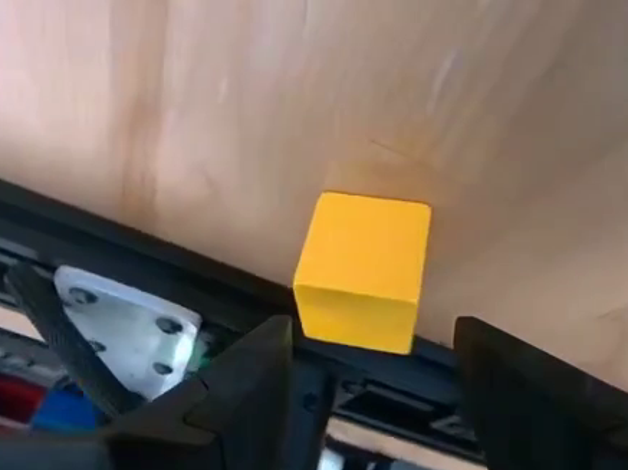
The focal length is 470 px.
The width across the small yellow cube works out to 2.8 centimetres.
